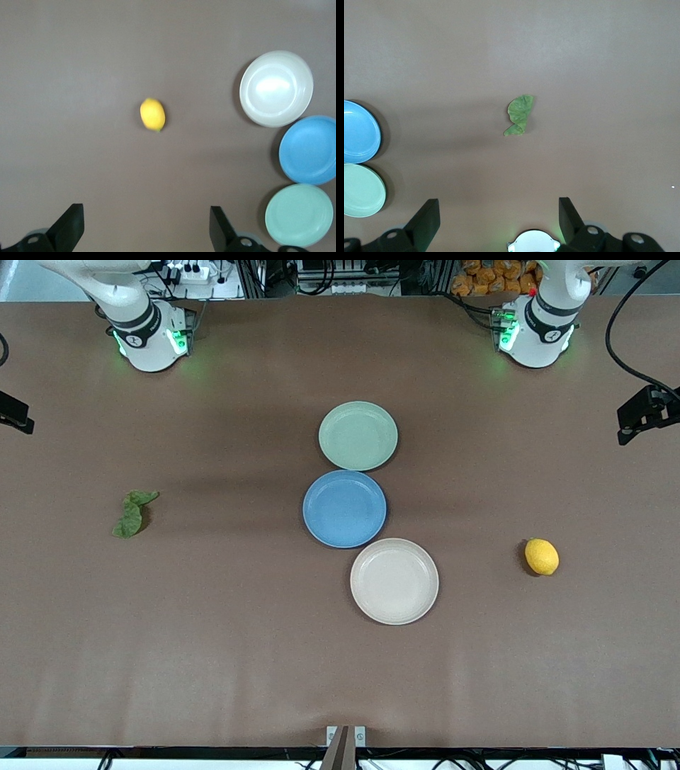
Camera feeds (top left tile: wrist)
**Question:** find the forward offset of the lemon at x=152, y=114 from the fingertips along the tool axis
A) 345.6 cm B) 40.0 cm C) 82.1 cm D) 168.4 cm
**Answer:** B

